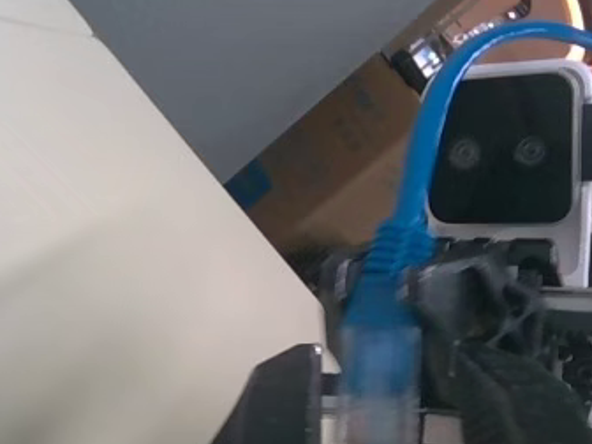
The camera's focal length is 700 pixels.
Which one is farther, camera-wise: the spot at pixel column 288, row 295 or the spot at pixel column 29, row 224?
Answer:
the spot at pixel column 288, row 295
Say the depth of the spot at pixel column 0, row 305.
Answer:
279 millimeters
Of the spot at pixel column 355, row 411 and the spot at pixel column 362, row 16, which is a longer way from the camera?
Answer:
the spot at pixel column 362, row 16
farther from camera: the spot at pixel column 252, row 404 than the spot at pixel column 430, row 273? (yes/no)
Answer:
no
How far is it from the spot at pixel column 430, row 273 over to the spot at pixel column 355, row 411?
Answer:
23 millimeters
Can you estimate how far the spot at pixel column 288, row 295 is from the spot at pixel column 29, row 224?
Answer:
260 millimeters
Could you tell me how far apart the spot at pixel column 362, row 16 and the spot at pixel column 0, row 305 really are?
Answer:
701 millimeters
